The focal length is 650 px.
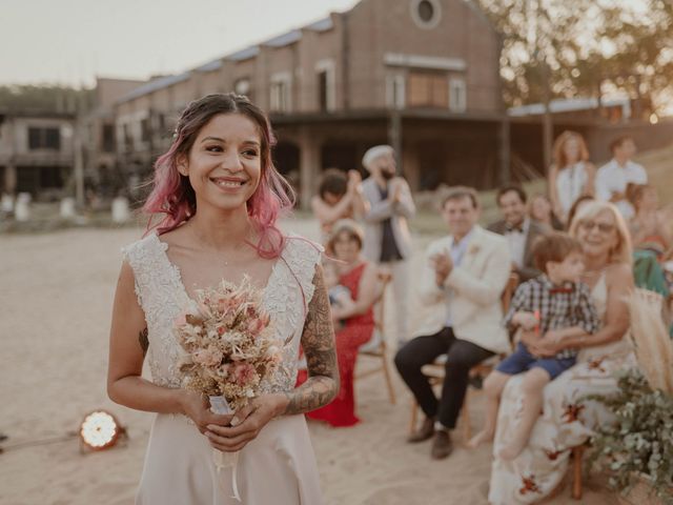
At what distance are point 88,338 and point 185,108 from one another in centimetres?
695

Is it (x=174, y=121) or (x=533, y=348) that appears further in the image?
(x=533, y=348)

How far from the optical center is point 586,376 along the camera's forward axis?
3734mm

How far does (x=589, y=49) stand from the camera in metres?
34.8

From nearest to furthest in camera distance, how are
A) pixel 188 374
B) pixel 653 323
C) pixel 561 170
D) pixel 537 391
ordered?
pixel 188 374 → pixel 653 323 → pixel 537 391 → pixel 561 170

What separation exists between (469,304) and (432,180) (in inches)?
933

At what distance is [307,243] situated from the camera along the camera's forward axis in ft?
6.76

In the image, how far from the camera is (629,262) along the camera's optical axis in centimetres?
414

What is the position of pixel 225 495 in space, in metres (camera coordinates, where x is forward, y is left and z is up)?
(1.86, 0.32, -0.70)

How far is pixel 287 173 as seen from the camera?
31375 millimetres

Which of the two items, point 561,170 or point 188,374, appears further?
point 561,170

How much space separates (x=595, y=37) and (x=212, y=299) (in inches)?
1459

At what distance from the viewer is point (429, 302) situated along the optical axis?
200 inches

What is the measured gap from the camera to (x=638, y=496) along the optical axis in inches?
125

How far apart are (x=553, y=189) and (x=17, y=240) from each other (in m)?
19.7

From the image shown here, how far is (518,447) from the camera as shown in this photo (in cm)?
370

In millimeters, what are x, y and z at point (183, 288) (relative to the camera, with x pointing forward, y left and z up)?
(1889, 447, -106)

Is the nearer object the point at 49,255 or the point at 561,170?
the point at 561,170

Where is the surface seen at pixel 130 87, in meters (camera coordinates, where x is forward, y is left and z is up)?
(50.75, 16.15, 12.93)

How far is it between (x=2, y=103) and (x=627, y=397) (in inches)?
2876

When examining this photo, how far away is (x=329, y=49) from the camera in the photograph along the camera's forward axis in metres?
26.7

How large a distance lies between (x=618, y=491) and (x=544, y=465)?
0.47 metres

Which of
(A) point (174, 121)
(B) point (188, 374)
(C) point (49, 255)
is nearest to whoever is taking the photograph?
(B) point (188, 374)
